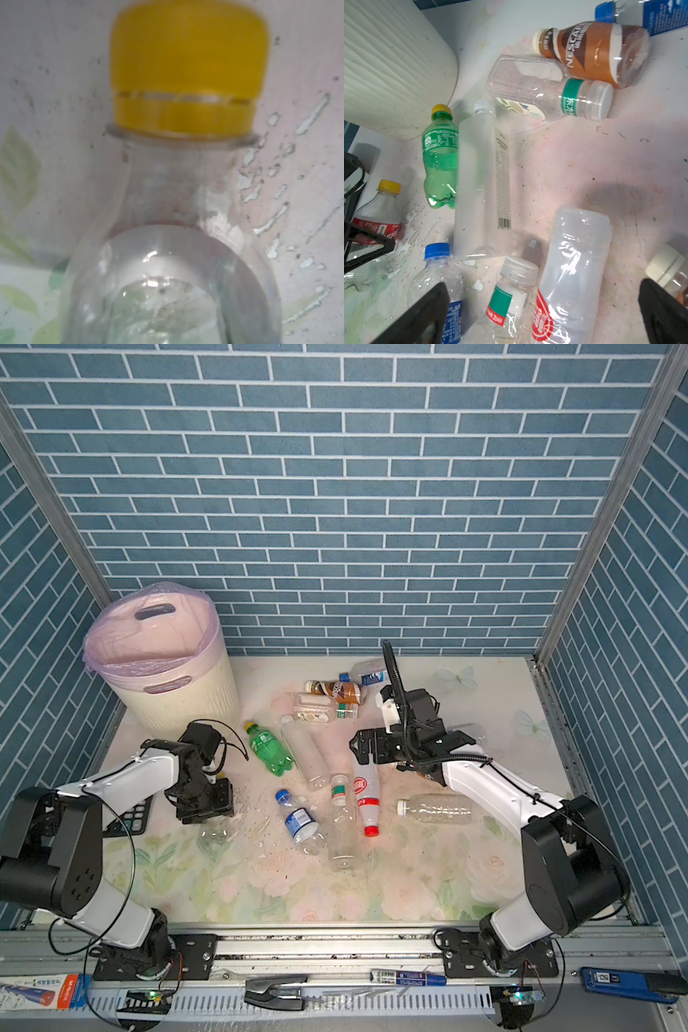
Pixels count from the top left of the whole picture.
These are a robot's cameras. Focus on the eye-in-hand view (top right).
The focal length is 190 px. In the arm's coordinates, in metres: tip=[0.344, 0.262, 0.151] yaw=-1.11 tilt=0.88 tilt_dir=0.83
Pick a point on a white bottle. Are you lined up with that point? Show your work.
White bottle: pixel (577, 253)
Where the gripper would land if it went straight down: (578, 273)
Gap right in the picture ≈ 0.001 m
Gap up in the picture ≈ 0.015 m
Picture right, in the arm's axes = (cos(yaw), sin(yaw)) = (cos(-1.11), sin(-1.11)) = (0.445, -0.896)
Picture up, in the arm's axes = (-sin(yaw), cos(yaw)) = (0.896, 0.445)
Move = gap right × picture right + gap up × picture up = 0.001 × (0.445, -0.896) + 0.015 × (0.896, 0.445) = (0.014, 0.006) m
Target = tip + move = (0.344, 0.262) + (0.014, 0.006) = (0.358, 0.268) m
Distance to move = √(0.014² + 0.006²) = 0.015 m
Lined up (within 0.02 m)? 0.015 < 0.02, so yes
